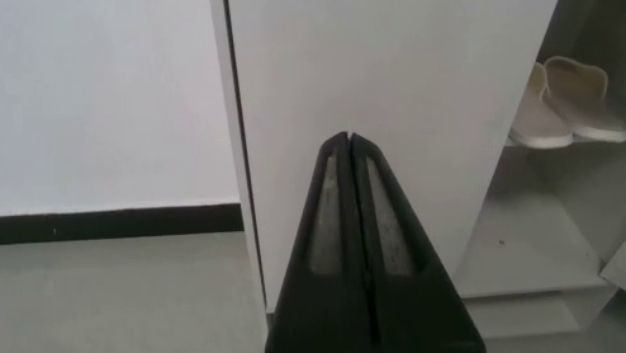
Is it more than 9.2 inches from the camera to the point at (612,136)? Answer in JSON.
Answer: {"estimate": true}
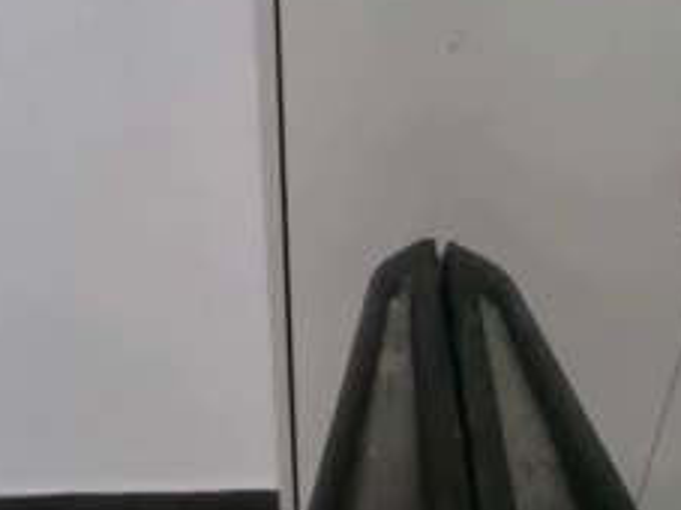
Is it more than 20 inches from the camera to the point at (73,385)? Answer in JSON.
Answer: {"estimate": true}
